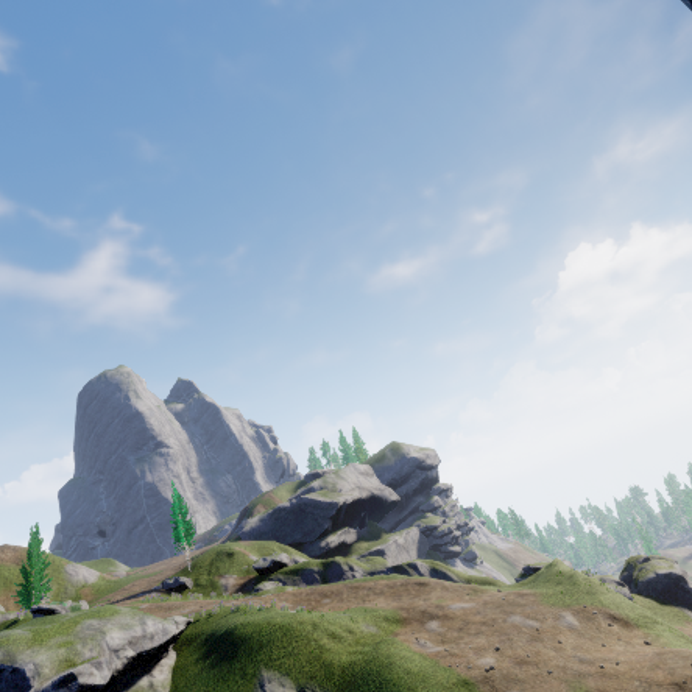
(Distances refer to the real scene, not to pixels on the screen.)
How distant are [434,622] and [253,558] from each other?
35.2m

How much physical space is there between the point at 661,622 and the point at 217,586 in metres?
43.6

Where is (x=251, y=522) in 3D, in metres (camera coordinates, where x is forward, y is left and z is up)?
(74.77, 13.54, -25.51)

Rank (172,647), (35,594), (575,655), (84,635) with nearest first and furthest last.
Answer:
(575,655), (84,635), (172,647), (35,594)

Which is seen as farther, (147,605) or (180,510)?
(180,510)

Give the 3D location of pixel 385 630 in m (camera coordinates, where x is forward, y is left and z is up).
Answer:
(32.90, -2.63, -18.04)

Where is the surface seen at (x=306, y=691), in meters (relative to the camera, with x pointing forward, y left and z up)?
(28.01, 2.06, -18.43)

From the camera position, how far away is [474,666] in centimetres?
2506

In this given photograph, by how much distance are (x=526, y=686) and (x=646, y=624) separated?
9.29 metres

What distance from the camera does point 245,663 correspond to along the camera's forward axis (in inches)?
1184

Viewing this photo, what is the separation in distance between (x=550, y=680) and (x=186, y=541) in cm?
4854

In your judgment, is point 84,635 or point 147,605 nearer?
point 84,635

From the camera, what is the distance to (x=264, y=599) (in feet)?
142

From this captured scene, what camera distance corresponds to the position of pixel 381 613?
34.8 meters

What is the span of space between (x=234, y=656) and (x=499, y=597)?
55.3 feet

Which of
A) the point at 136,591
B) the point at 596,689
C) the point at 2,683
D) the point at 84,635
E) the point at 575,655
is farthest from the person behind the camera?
the point at 136,591

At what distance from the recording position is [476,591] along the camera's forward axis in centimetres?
3607

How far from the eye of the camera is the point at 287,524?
73.9 m

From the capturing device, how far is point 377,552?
73.8 m

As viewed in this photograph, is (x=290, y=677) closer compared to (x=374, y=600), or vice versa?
(x=290, y=677)

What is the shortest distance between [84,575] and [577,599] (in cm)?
6324

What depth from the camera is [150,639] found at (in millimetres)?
32690

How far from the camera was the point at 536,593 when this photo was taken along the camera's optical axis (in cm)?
3223
